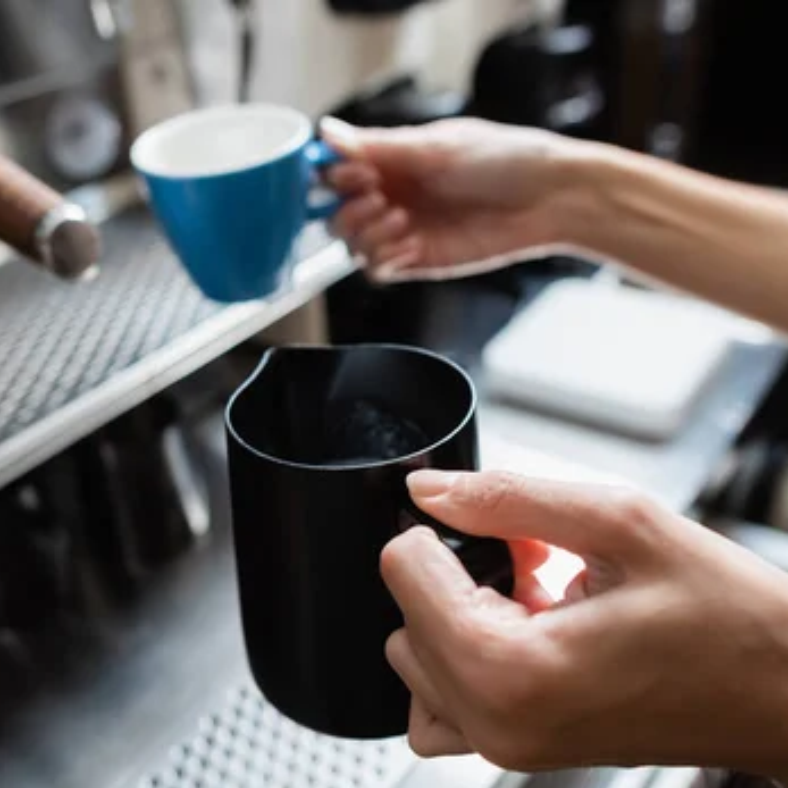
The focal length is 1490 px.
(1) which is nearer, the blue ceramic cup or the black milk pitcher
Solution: The black milk pitcher
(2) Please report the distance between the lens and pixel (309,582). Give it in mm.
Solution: 461 millimeters
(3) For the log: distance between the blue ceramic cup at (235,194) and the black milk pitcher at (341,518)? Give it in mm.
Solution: 166 millimeters
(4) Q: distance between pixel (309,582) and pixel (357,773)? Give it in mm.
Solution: 128 millimeters
